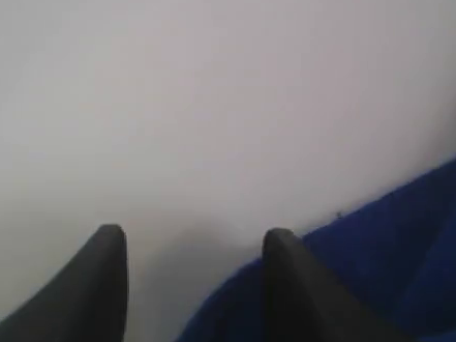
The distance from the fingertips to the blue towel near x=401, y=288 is 5.3 centimetres.
